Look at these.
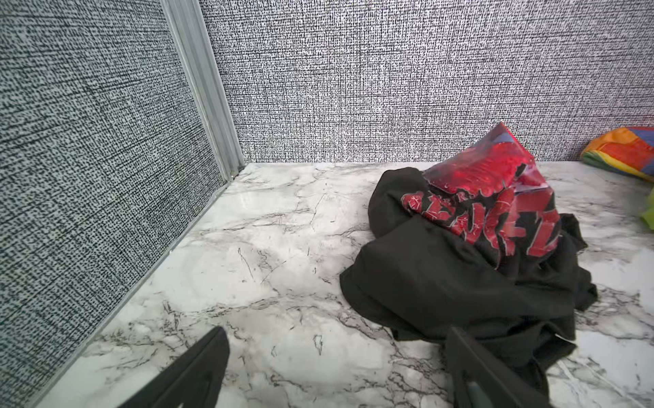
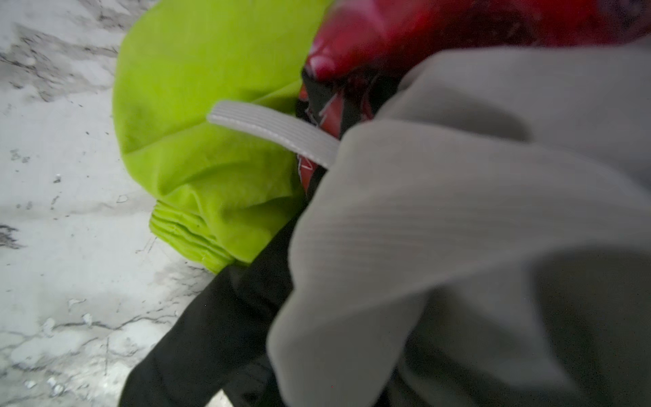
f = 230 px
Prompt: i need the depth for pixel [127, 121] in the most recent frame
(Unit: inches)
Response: ~3.7 inches.

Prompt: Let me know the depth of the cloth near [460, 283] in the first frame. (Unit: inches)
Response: ~6.5 inches.

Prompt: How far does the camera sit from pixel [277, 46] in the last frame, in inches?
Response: ~3.6 inches.

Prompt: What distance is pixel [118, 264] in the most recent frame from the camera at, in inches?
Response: ~5.3 inches.

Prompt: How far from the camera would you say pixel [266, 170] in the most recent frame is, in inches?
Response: ~3.6 inches.

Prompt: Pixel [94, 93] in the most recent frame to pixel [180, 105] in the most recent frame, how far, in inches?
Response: ~3.8 inches.

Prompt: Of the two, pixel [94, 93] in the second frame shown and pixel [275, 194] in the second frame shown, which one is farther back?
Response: Pixel [94, 93] in the second frame shown.

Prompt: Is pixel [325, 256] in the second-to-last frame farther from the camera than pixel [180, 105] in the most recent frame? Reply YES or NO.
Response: YES.

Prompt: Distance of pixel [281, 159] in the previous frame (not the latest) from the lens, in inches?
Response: ~20.9 inches.

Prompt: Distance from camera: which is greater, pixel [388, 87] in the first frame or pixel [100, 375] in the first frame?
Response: Pixel [388, 87] in the first frame.

